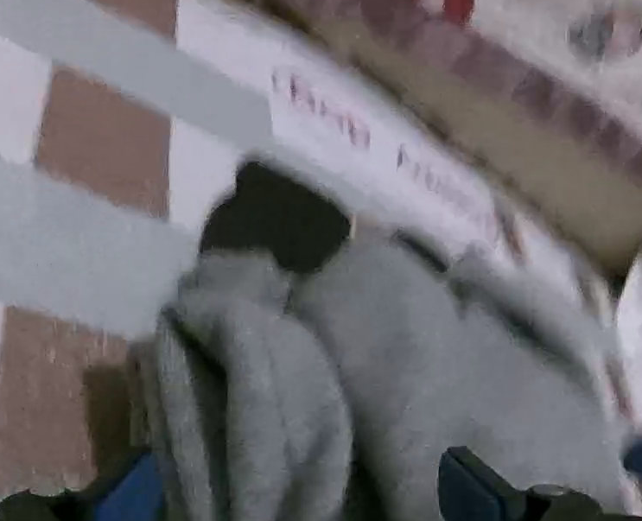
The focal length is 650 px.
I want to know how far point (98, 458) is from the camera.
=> Approx. 19.6 cm
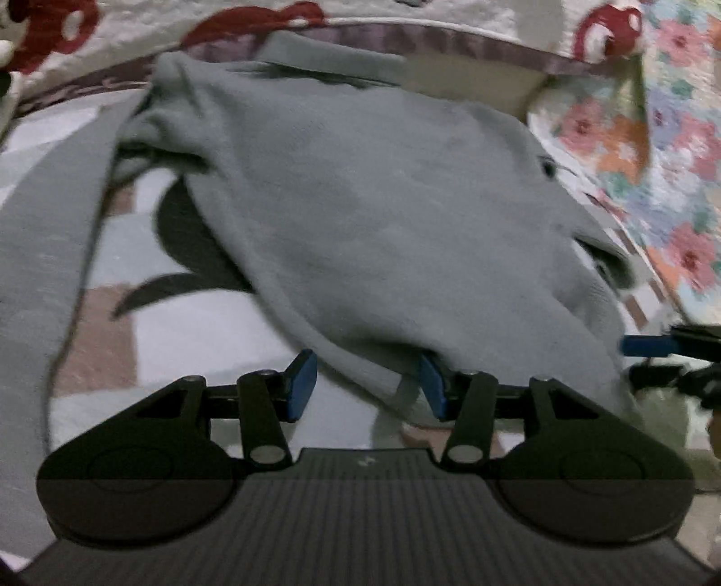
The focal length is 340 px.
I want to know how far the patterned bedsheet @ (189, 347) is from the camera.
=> Approx. 15.9 cm
